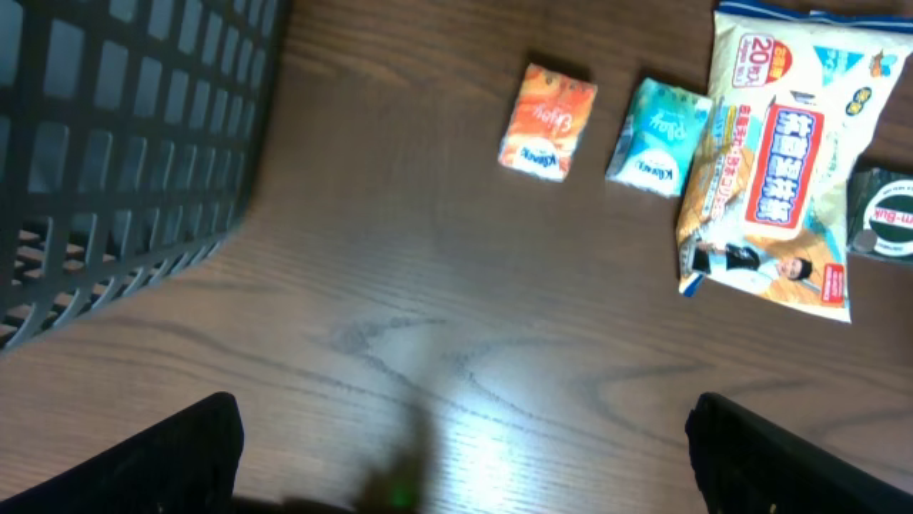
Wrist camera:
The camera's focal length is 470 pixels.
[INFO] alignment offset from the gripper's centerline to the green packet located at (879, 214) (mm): 308 to the right, then 48 down
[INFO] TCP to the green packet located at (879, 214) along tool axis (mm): 247
